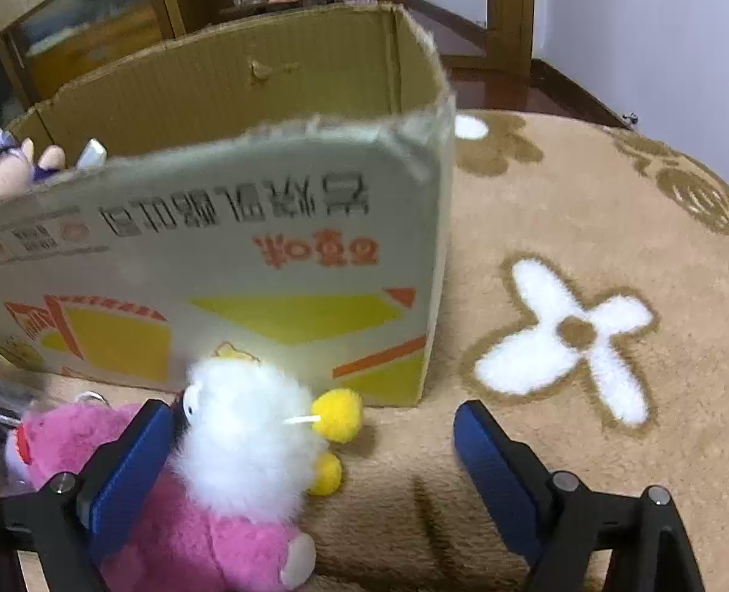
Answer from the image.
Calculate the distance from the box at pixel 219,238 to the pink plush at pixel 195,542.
8 cm
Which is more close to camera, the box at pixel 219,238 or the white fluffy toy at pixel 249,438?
the box
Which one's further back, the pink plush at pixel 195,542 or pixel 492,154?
pixel 492,154
